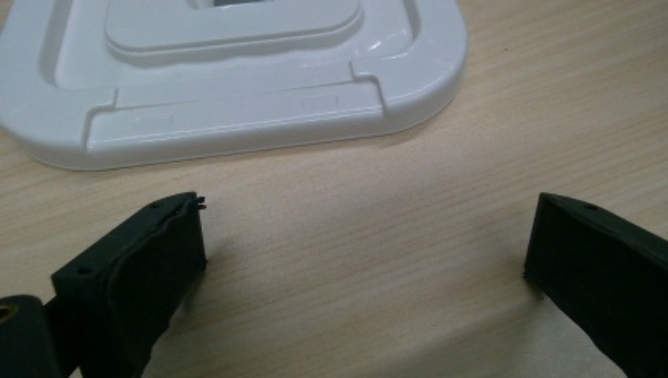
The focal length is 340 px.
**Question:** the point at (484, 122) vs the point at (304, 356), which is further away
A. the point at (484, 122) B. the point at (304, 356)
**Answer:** A

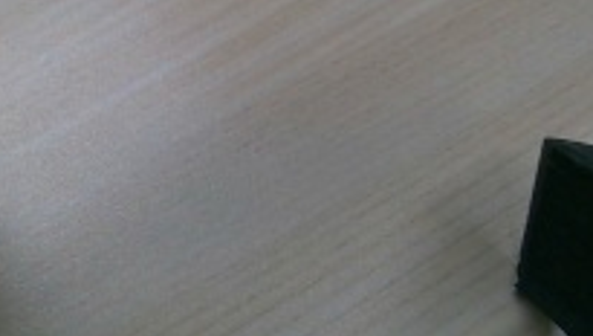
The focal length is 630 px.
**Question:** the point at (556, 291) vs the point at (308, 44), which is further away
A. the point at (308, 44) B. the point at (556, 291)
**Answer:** A

